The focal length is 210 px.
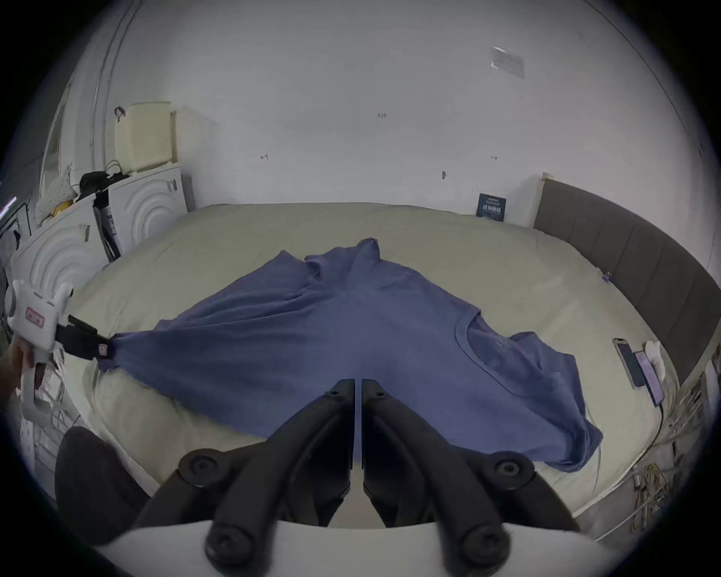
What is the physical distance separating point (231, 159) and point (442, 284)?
1339mm

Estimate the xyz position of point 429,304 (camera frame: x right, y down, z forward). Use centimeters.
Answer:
(11.5, 2.6, 34.4)

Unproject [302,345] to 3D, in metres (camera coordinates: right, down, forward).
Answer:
(-0.076, 0.074, 0.266)

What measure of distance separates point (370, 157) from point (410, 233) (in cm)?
59.4

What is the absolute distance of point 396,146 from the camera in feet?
2.94

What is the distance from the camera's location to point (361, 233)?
1.985ft

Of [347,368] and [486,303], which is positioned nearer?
[347,368]

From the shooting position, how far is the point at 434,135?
2.751ft

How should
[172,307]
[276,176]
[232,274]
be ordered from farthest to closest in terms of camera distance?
1. [276,176]
2. [232,274]
3. [172,307]

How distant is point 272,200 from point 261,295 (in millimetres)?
993

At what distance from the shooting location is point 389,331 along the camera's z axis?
0.966 ft

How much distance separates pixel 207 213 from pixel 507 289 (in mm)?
1317

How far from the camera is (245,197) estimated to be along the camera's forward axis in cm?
110.8

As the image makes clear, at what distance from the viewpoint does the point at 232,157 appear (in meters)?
0.97

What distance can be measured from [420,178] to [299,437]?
1149mm

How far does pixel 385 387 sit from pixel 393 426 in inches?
6.69

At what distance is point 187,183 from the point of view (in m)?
1.06

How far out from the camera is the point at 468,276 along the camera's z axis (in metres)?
0.43

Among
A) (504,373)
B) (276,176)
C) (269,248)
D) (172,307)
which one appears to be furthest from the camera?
(276,176)

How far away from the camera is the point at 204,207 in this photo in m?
1.05

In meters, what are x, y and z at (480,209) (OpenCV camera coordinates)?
(0.663, -0.438, 1.010)

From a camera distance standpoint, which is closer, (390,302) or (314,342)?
(314,342)

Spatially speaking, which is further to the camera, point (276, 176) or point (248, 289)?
point (276, 176)
